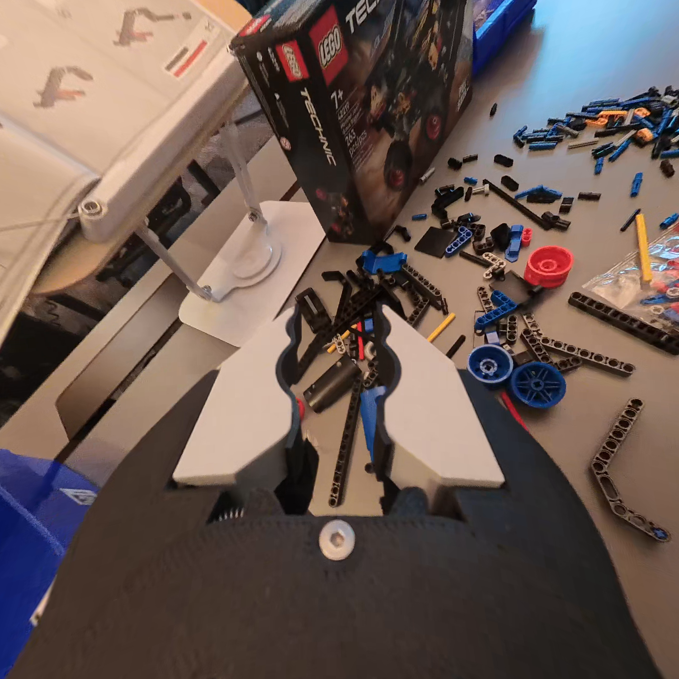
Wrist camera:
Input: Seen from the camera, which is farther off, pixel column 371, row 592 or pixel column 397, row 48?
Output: Pixel column 397, row 48.
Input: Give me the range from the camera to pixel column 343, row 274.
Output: 0.331 m.
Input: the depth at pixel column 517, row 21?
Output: 0.390 m.
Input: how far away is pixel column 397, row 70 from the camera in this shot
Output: 0.254 m.
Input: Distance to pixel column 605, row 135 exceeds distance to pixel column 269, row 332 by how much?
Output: 0.175 m.
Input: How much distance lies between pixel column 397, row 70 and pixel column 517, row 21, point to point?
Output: 0.300 m.
